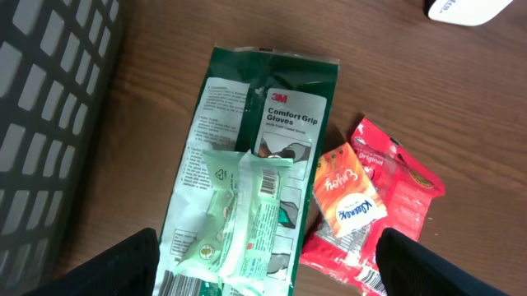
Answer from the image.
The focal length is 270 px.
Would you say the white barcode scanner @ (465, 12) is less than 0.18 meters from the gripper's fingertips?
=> No.
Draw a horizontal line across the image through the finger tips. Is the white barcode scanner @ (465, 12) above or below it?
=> Above.
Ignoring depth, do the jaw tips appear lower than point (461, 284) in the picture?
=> No.
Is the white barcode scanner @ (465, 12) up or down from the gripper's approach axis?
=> Up.
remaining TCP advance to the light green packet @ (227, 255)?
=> Approximately 3.4 inches.
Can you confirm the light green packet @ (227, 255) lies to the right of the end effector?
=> No.
